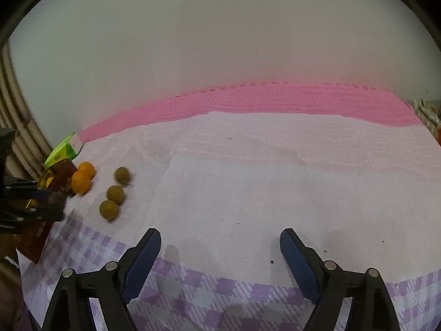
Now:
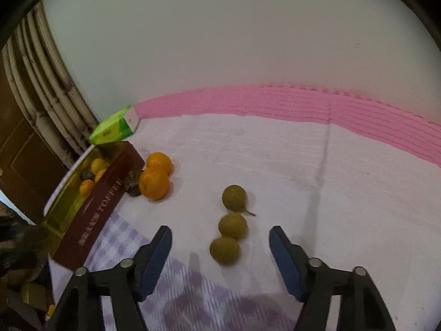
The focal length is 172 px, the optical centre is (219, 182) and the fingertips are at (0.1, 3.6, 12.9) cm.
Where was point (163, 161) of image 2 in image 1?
[88, 167]
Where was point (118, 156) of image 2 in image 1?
[60, 169]
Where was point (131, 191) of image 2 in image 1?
[69, 193]
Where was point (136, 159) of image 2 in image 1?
[72, 170]
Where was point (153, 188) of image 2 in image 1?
[79, 185]
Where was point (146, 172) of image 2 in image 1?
[75, 175]
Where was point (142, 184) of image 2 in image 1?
[73, 184]
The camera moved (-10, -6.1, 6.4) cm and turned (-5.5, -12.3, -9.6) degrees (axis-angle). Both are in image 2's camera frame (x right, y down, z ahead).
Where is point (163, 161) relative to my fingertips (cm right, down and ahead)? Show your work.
In image 1: (88, 167)
Lens distortion: too large to triangulate
Depth ≈ 22.6 cm
Right of the camera ≈ -7.6 cm
Down from the camera ≈ -3.0 cm
From the fingertips = (right, down, depth) − fingertips = (-7.6, -3.0, 22.6) − (0.1, 3.6, 12.9) = (-7.7, -6.6, 9.7) cm
Between the fingers? no
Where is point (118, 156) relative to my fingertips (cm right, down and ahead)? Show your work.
In image 1: (60, 169)
Lens distortion: too large to triangulate
Depth ≈ 23.1 cm
Right of the camera ≈ -15.5 cm
Down from the camera ≈ -4.1 cm
From the fingertips = (right, down, depth) − fingertips = (-15.5, -4.1, 23.1) − (0.1, 3.6, 12.9) = (-15.6, -7.7, 10.2) cm
Between the fingers? no
